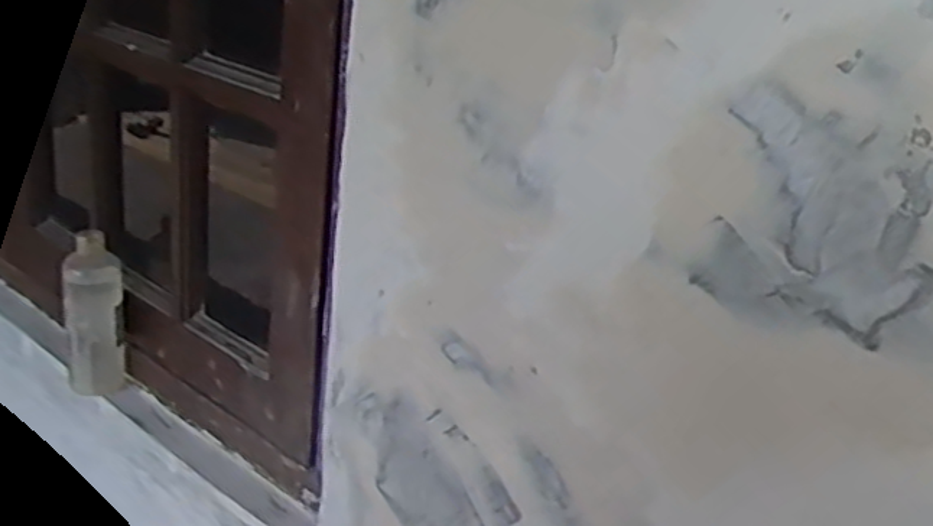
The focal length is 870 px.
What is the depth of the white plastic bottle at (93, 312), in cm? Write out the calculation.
Opposite edges: (89, 229), (98, 396)
True size: about 15.0 cm
Apparent size = sqrt((98 - 89)^2 + (396 - 229)^2) = 167 px
Depth = focal length * true size / apparent size = 870 * 15.0 / 167 = 78.1 cm
